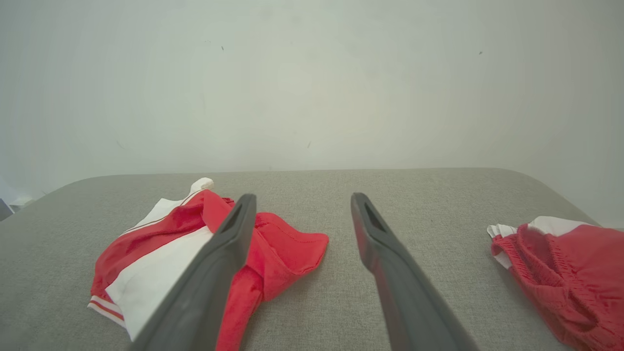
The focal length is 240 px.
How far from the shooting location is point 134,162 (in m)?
0.715

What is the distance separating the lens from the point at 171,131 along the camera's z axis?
651 mm

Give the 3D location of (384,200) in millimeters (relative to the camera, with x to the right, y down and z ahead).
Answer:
(112, 41, 366)

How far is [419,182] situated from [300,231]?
0.238m

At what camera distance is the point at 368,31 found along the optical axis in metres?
0.491

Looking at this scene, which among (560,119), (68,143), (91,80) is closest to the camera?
(560,119)

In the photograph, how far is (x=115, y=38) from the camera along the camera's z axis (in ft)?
1.820

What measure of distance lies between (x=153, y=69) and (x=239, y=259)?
0.679m

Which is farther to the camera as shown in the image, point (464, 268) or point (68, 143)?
point (68, 143)

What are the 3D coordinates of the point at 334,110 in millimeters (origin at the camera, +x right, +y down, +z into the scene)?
(55, -151, 575)

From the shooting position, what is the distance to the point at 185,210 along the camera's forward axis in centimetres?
28.5

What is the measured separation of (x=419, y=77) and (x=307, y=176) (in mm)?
329

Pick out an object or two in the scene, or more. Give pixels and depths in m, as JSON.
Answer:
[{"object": "garment", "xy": [165, 253], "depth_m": 0.241}, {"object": "cloth", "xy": [560, 273], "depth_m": 0.199}]

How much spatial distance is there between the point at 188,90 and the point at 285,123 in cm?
25.4

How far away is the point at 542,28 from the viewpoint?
1.453 ft

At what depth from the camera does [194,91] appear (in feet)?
1.947

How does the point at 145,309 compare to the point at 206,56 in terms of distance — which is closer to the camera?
the point at 145,309

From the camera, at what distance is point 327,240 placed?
0.283 meters
